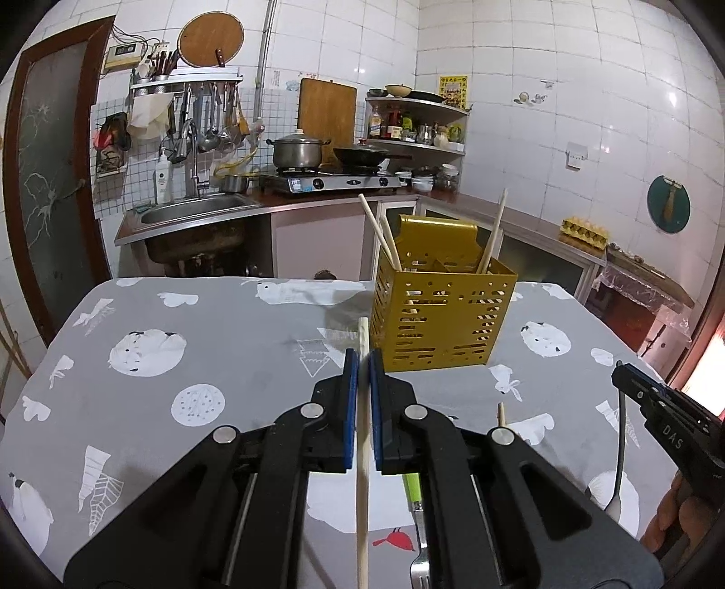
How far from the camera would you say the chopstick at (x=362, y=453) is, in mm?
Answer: 103 mm, roughly.
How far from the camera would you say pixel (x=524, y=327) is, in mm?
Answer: 419 mm, roughly.
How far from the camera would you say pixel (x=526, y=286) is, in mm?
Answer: 556 mm, roughly.
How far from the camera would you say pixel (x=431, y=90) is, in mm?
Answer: 1806 mm, roughly.
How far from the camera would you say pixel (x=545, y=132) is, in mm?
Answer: 1314 mm, roughly.
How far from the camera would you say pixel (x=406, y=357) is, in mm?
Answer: 316 mm, roughly.
